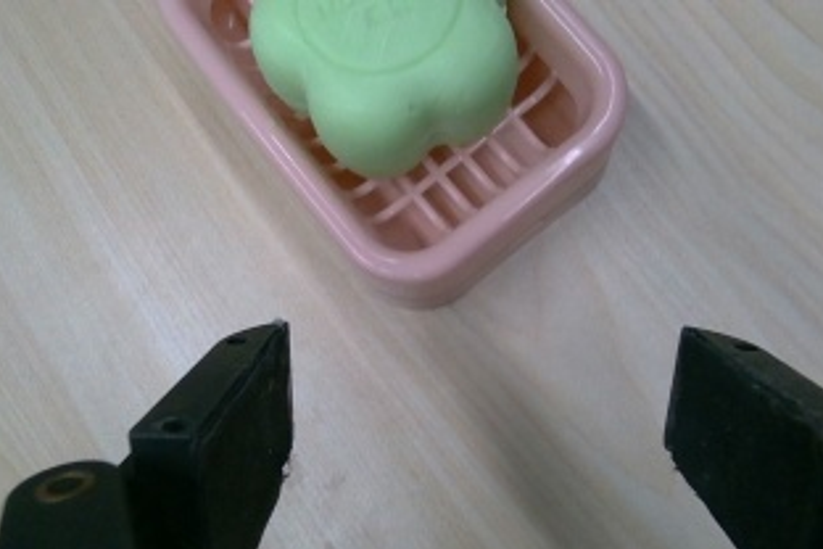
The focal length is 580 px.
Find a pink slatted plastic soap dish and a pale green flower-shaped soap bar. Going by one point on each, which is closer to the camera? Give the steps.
Pink slatted plastic soap dish: pixel (431, 225), depth ≈ 16.2 cm
Pale green flower-shaped soap bar: pixel (394, 69), depth ≈ 12.7 cm
Depths: 12.7 < 16.2
Answer: pale green flower-shaped soap bar
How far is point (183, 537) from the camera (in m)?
0.067
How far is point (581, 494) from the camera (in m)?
0.163
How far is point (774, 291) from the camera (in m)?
0.165
